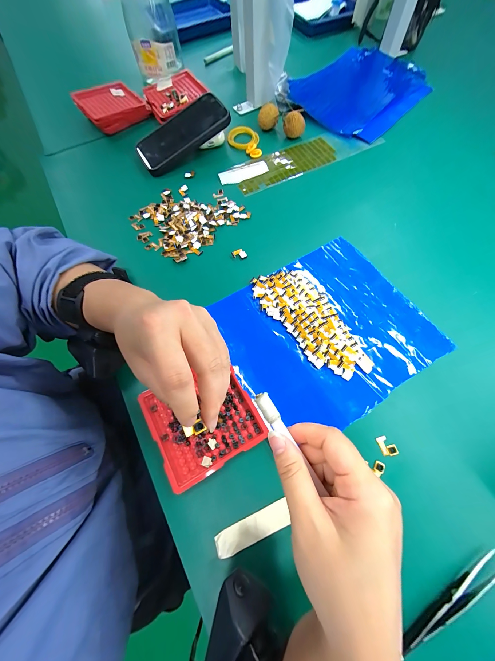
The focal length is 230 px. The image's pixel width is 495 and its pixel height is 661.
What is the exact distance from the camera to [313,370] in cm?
26.0

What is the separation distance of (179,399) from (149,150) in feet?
1.44

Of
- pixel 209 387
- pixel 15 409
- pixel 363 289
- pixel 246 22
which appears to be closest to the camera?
pixel 209 387

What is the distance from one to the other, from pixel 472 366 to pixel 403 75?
0.61m

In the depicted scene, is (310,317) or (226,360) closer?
(226,360)

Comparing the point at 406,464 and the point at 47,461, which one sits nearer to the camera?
the point at 47,461

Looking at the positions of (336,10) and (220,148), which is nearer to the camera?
(220,148)

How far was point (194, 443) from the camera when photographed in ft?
0.76

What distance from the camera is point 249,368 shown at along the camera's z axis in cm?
26.4

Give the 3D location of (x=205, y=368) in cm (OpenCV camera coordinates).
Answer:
(-2.7, 2.4, 15.1)

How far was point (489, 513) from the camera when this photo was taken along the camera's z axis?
21.2 centimetres

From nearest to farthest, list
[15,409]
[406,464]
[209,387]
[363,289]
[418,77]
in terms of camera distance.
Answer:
[209,387]
[15,409]
[406,464]
[363,289]
[418,77]

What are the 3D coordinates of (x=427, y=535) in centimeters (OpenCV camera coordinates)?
(15.7, 17.9, 20.5)

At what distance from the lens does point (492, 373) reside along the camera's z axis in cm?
25.3

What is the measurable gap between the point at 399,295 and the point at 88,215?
547mm

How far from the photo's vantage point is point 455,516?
0.21m

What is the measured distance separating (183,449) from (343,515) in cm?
15.3

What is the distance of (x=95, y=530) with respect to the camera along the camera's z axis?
0.657ft

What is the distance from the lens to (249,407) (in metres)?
0.24

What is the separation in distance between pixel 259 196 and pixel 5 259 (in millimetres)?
318

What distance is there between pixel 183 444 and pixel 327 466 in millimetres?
135

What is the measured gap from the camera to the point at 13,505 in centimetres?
16.6

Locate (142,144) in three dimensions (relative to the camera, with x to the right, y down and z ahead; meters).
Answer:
(-0.175, -0.311, 0.394)
